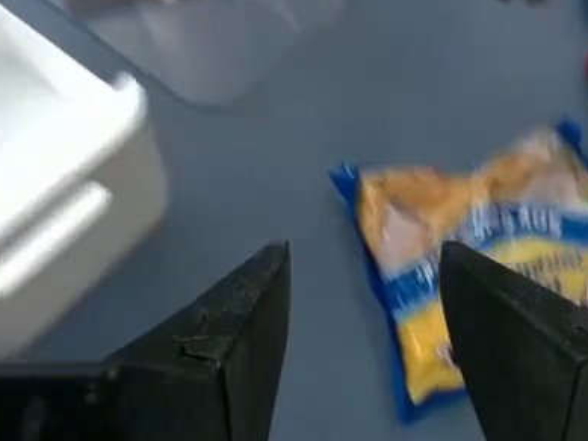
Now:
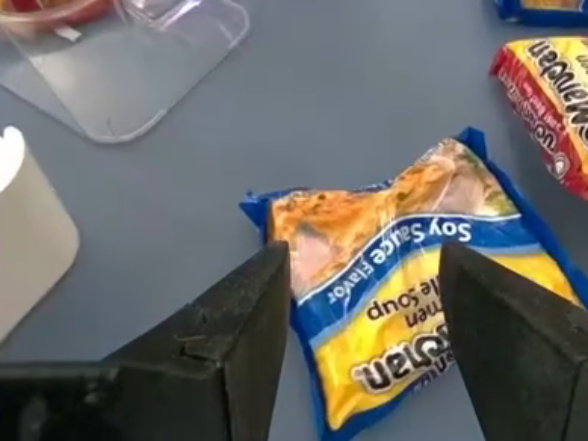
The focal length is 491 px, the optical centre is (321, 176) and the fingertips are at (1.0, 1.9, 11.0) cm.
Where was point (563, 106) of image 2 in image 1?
out of view
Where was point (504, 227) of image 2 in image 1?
out of view
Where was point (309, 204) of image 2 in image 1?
[400, 182]
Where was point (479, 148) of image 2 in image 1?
[575, 143]
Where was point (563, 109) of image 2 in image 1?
out of view
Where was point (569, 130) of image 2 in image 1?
out of view
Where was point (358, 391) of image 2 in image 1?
[441, 368]
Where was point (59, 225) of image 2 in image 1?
[157, 176]
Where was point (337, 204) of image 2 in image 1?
[429, 185]
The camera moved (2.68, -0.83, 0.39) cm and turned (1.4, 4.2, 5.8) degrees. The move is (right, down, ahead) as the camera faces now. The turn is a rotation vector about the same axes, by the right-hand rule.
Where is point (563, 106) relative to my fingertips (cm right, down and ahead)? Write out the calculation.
Match in image 1: out of view, so can't triangulate
Depth by eye ≈ 25.3 cm
Right of the camera = (x - centre x) × depth / focal length = (563 - 321) × 25.3 / 491 = 12.5 cm
Down from the camera = (y - centre y) × depth / focal length = (106 - 176) × 25.3 / 491 = -3.6 cm
Offset = (right, down, depth) - fingertips = (12.5, -3.6, 25.3) - (1.0, 1.9, 11.0) = (11.5, -5.5, 14.3) cm
Between the fingers? no
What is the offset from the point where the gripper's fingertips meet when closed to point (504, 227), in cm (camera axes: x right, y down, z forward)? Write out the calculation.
Match in image 1: out of view, so can't triangulate
Depth by eye ≈ 23.3 cm
Right of the camera = (x - centre x) × depth / focal length = (504 - 321) × 23.3 / 491 = 8.7 cm
Down from the camera = (y - centre y) × depth / focal length = (227 - 176) × 23.3 / 491 = 2.4 cm
Offset = (right, down, depth) - fingertips = (8.7, 2.4, 23.3) - (1.0, 1.9, 11.0) = (7.7, 0.5, 12.3) cm
Between the fingers? no
